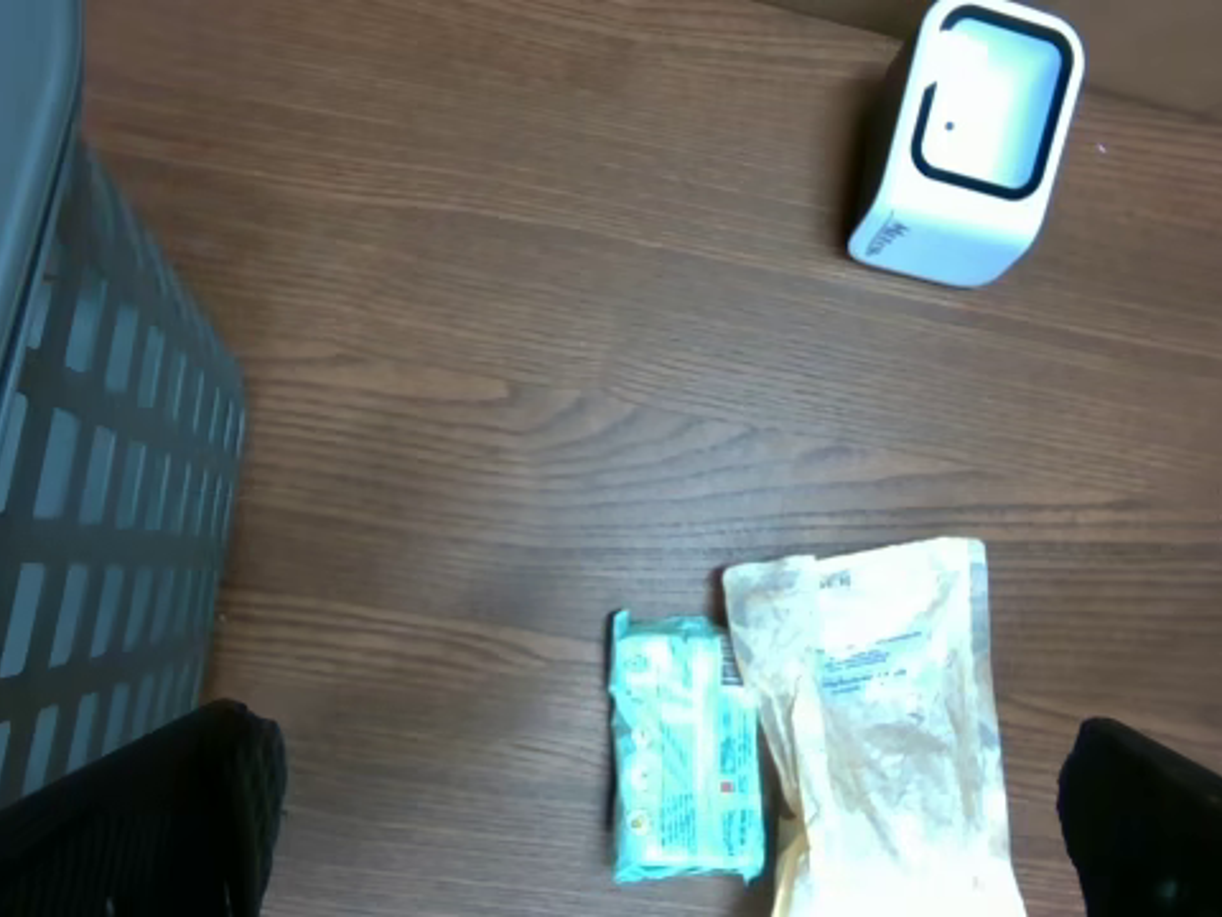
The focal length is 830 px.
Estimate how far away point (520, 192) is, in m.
0.45
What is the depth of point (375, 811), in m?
0.39
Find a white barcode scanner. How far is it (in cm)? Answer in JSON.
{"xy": [981, 85], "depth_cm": 41.4}
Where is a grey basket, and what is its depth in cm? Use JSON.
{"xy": [47, 385], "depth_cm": 18.3}
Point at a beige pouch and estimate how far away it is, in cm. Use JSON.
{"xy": [861, 625], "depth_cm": 42.3}
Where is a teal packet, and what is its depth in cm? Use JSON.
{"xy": [688, 831], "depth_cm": 38.3}
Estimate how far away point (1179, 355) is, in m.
0.50
